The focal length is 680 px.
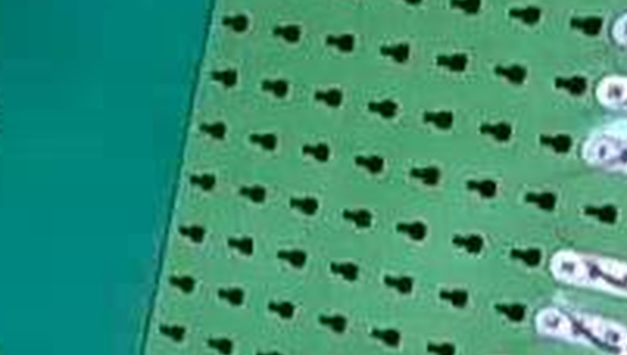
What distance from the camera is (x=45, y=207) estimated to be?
0.441 meters

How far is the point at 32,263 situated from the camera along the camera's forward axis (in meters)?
0.439

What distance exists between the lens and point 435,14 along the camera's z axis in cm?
60.3

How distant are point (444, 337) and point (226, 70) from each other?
1.034 feet

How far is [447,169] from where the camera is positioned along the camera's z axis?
1.970 feet

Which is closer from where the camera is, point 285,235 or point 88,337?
point 88,337

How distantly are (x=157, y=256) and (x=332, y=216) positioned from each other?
6.73 inches

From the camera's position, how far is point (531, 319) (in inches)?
23.11

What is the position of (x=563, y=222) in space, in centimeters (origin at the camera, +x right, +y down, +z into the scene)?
(21.0, 3.9, 58.4)

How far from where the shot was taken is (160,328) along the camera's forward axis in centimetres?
65.0

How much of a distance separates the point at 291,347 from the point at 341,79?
0.824 feet

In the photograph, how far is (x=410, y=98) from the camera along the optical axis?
23.85 inches

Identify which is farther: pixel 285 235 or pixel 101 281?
pixel 285 235

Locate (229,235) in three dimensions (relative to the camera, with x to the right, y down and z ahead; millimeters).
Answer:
(-81, 55, 634)

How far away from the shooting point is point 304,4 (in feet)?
2.041

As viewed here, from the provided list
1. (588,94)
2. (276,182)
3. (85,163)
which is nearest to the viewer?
(85,163)

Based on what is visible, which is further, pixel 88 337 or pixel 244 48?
pixel 244 48

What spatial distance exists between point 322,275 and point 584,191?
9.26 inches

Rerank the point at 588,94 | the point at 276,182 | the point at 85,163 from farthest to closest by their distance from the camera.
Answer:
the point at 276,182 → the point at 588,94 → the point at 85,163

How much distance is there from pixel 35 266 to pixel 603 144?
45.7 cm

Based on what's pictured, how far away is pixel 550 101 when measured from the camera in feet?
1.923

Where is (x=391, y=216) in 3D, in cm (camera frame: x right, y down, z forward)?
(6.8, 3.6, 60.8)

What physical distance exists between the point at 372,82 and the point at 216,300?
0.817 ft
